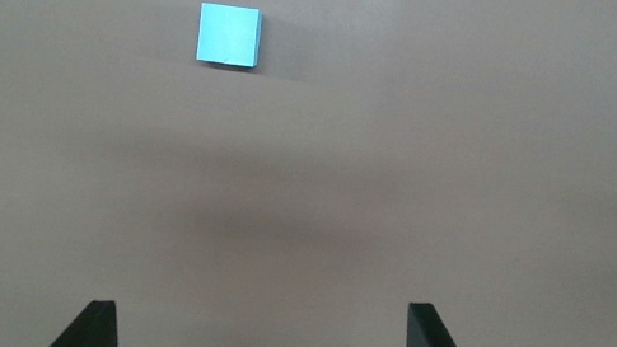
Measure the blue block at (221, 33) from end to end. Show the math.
True span ≈ 6.5 cm
Edges: (200, 31), (259, 38)
Span in the image = √((259 − 200)² + (38 − 31)²) = 59 px
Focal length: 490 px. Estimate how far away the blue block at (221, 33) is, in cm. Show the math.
Depth = focal length × true span ÷ span in the image = 490 × 6.5 ÷ 59 = 54.0 cm
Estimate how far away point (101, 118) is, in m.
0.593
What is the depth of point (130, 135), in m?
0.597
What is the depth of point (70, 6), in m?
0.572
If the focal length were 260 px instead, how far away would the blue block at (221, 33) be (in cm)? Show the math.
Depth = focal length × true span ÷ span in the image = 260 × 6.5 ÷ 59 = 28.6 cm
